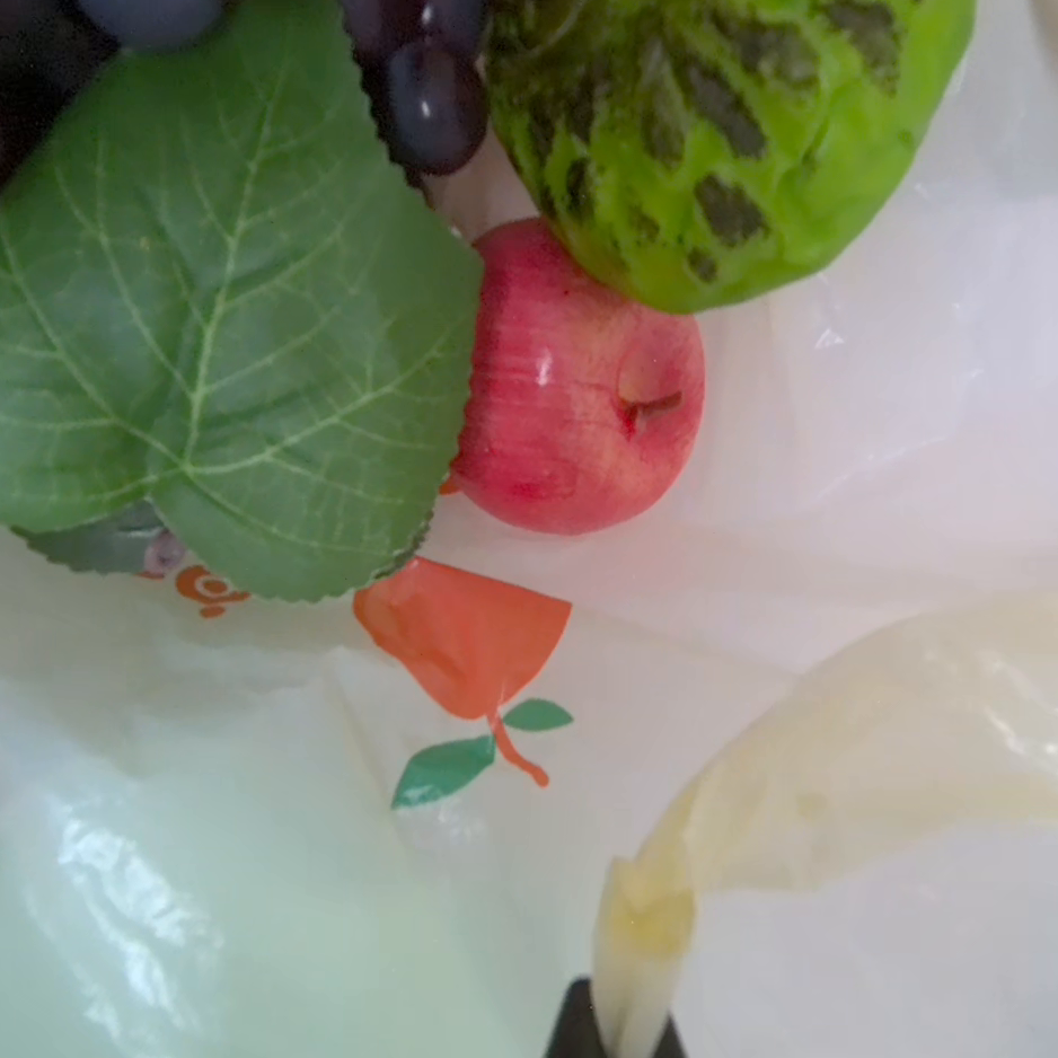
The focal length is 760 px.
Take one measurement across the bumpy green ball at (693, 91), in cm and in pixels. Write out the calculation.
Real size ~ 6.7 cm
Opposite edges: (491, 91), (943, 91)
Size in pixels = 943 - 491 = 452 px
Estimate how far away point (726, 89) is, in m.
0.098
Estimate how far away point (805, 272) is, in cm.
11.8
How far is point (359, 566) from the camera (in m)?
0.115
